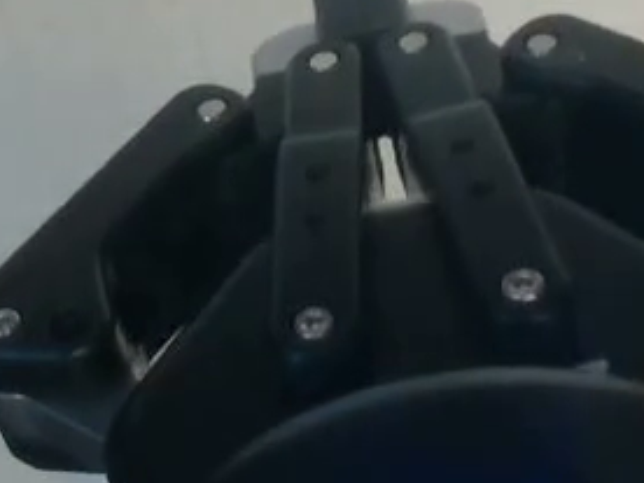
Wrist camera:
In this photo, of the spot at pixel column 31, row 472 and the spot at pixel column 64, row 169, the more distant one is the spot at pixel column 31, row 472.
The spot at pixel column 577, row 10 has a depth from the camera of 0.584 m.
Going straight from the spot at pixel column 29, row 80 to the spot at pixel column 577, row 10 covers 0.234 m.
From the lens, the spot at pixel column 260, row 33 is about 0.593 m away.
